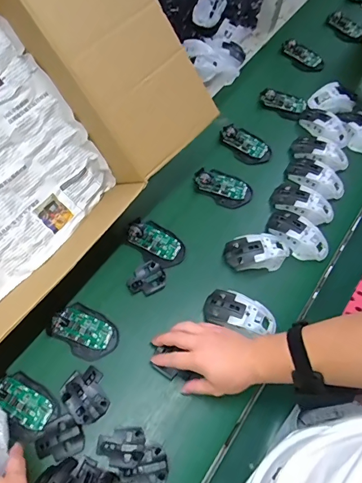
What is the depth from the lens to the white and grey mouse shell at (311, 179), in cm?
75.3
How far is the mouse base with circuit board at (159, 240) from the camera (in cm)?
69.8
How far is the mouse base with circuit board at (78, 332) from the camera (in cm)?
61.7
